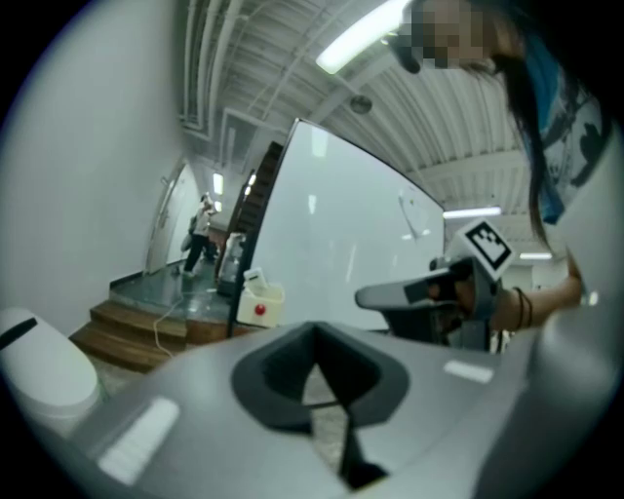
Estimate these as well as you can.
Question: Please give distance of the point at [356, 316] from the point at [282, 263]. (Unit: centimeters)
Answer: Straight line: 38.6 cm.

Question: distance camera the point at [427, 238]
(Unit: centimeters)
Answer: I'd estimate 78.5 cm.

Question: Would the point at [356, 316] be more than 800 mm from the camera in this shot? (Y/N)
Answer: N

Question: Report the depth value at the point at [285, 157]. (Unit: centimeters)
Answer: Maybe 52.9 cm.

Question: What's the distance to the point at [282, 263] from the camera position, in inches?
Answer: Close to 19.9 in.

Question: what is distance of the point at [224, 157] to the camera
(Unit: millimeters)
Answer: It's about 2164 mm away.

